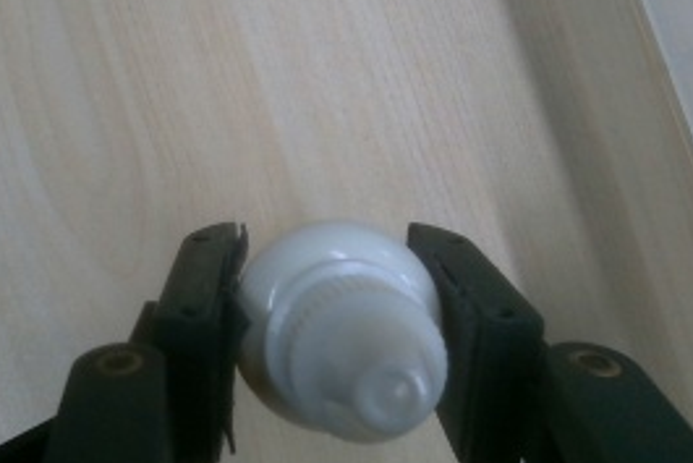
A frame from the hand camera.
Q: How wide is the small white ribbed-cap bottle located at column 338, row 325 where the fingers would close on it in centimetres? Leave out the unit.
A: 2.7
